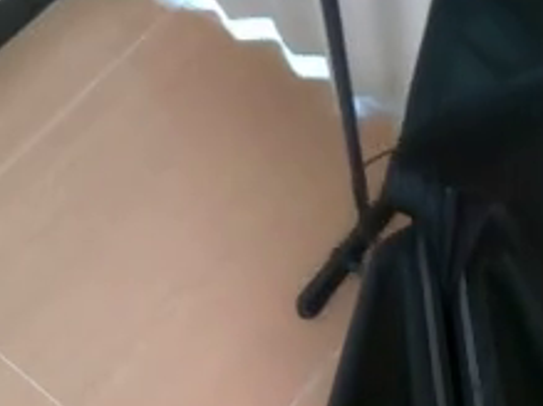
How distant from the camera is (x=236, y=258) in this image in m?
1.534

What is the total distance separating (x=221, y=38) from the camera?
1.864 m

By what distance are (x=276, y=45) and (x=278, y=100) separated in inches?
5.83

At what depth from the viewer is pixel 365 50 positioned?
1.518m

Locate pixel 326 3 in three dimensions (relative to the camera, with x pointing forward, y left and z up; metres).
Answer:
(1.067, -0.074, 0.253)

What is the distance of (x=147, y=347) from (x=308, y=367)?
29.7 cm

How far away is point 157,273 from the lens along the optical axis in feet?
5.095

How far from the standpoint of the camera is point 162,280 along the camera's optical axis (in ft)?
5.052

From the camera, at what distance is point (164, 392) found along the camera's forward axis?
141.3cm

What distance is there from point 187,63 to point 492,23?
1.336m

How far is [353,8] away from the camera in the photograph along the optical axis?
4.701ft

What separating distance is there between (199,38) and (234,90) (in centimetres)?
18.3

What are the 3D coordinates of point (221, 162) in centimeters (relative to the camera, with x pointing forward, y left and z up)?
(166.8, 9.2, 7.9)

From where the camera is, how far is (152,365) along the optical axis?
1446mm

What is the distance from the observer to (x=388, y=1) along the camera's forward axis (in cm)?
134.2

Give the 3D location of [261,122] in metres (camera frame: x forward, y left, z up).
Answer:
(1.706, 0.013, 0.162)
